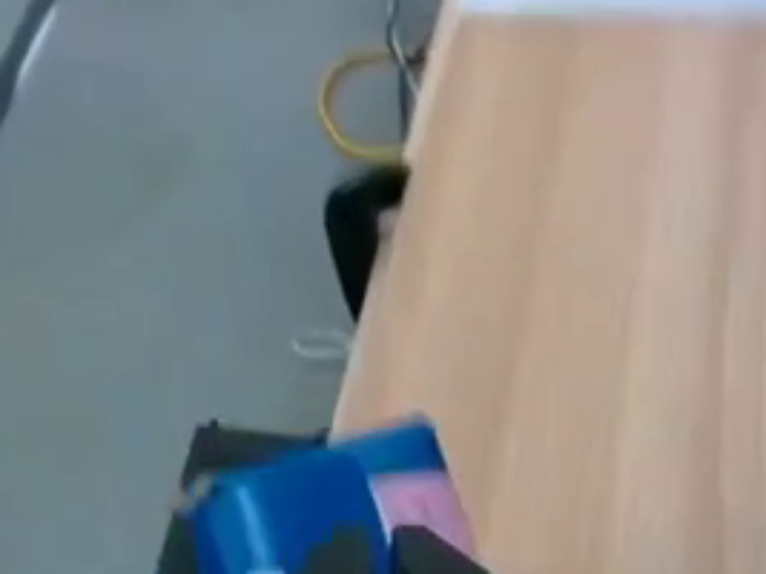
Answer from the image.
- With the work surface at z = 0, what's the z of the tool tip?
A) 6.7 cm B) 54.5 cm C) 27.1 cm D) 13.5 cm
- D)
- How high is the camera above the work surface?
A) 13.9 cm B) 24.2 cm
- B)
